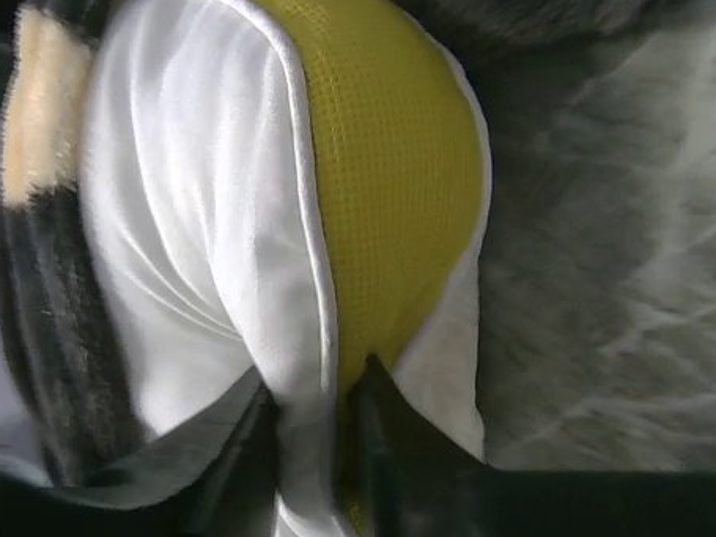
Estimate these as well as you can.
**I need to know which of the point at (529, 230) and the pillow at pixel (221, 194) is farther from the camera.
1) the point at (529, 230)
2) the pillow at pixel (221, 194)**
1

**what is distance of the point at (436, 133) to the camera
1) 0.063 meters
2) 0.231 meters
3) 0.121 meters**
3

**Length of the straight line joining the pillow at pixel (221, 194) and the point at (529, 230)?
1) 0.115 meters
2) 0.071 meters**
2

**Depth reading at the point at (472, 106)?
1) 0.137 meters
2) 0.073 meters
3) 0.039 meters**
1

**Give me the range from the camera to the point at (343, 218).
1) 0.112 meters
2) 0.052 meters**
1

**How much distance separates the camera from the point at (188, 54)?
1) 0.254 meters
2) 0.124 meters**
2

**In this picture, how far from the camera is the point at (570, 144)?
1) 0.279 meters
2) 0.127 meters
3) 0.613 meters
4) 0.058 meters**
2

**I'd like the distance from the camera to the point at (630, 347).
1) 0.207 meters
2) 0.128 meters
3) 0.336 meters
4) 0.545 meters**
2

